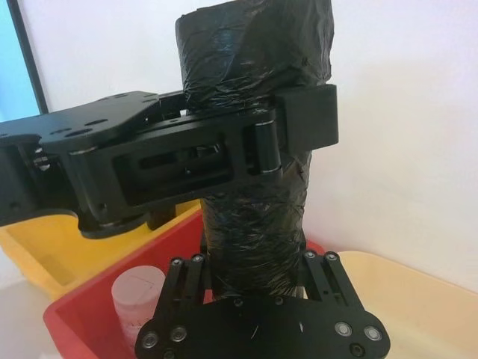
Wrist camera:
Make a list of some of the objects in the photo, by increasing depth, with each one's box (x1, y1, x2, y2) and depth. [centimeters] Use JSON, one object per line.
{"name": "red plastic bin", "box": [43, 211, 203, 359], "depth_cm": 29.0}
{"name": "beige plastic bin", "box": [341, 252, 478, 359], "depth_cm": 29.8}
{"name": "yellow plastic bin", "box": [0, 200, 200, 300], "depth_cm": 42.3}

